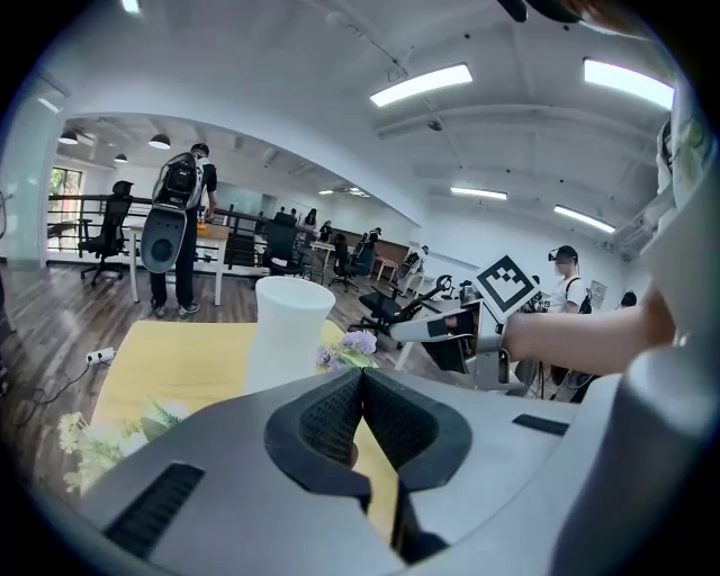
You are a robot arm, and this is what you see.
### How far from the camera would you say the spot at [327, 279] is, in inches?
158.8 inches

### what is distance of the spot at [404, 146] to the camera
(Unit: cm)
348.1 centimeters

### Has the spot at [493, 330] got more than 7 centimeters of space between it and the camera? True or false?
True

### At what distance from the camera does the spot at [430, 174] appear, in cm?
422.1 centimeters

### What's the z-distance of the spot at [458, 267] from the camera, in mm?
4954 millimeters

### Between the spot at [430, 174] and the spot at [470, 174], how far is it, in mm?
1174 millimeters

